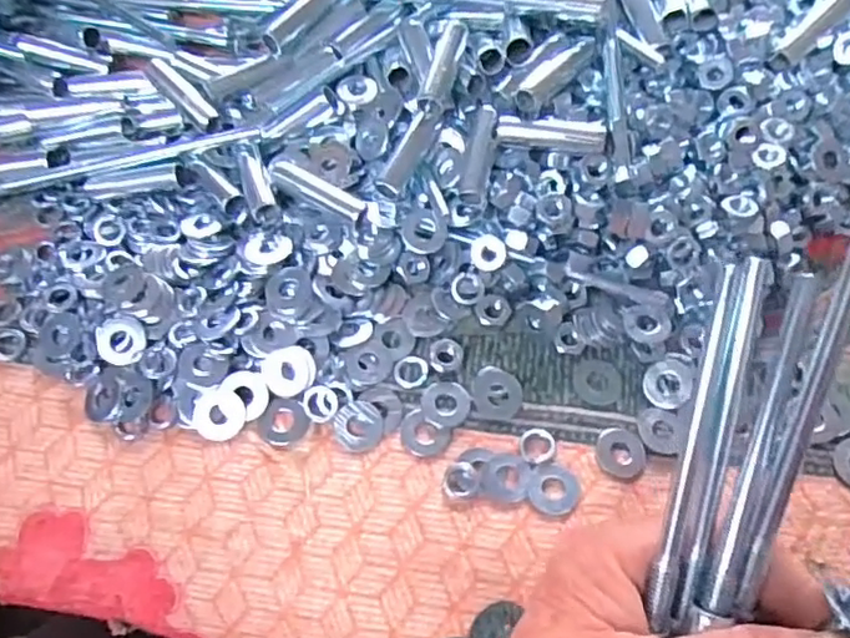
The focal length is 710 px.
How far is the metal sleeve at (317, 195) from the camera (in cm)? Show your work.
Edges: (269, 167), (364, 214)
True size ≈ 4.4 cm
Apparent size = sqrt((364 - 269)^2 + (214 - 167)^2) = 106 px
Distance = focal length * true size / apparent size = 710 * 4.4 / 106 = 29.5 cm
